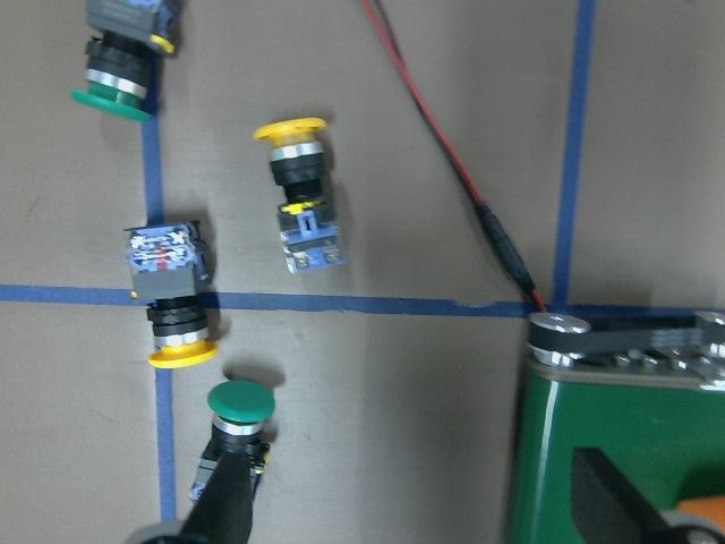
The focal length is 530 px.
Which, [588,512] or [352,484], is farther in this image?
[352,484]

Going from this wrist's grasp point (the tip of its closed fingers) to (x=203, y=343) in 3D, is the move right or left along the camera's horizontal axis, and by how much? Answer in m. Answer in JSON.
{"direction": "left", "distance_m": 0.103}

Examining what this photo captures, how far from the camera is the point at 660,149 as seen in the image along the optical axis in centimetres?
30.5

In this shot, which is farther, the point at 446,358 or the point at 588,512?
the point at 446,358

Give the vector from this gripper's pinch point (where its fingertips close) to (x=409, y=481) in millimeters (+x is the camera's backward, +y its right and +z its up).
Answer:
(-179, 16, -76)

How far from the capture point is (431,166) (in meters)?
0.302

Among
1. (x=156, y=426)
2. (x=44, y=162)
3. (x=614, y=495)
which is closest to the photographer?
(x=614, y=495)

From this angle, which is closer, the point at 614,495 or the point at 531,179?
the point at 614,495

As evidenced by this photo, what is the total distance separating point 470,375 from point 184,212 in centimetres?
19.8

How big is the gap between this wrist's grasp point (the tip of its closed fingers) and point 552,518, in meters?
0.147

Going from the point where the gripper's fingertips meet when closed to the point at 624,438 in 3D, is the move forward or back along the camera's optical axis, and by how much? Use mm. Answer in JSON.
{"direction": "forward", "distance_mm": 97}

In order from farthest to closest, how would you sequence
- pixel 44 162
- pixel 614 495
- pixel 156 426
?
pixel 156 426, pixel 44 162, pixel 614 495

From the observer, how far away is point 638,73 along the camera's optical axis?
29.6 centimetres

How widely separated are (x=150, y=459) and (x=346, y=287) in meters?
0.166

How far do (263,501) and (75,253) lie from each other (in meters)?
0.192

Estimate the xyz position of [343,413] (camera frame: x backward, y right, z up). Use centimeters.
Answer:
(-32.9, -1.4, -8.7)

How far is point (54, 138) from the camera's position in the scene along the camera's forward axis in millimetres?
293

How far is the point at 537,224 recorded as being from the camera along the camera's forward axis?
1.018 ft

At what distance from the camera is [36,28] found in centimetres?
28.2

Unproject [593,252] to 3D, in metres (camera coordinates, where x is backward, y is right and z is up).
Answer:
(-0.314, 0.136, 0.013)

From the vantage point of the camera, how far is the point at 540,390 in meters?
0.255

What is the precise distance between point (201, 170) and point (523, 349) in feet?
0.721

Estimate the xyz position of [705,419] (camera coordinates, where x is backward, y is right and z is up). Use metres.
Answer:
(-0.257, 0.167, -0.072)

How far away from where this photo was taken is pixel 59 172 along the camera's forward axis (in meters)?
0.296

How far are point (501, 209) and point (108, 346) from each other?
0.248 m

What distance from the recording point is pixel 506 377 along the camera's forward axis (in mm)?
327

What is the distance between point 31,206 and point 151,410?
0.138 metres
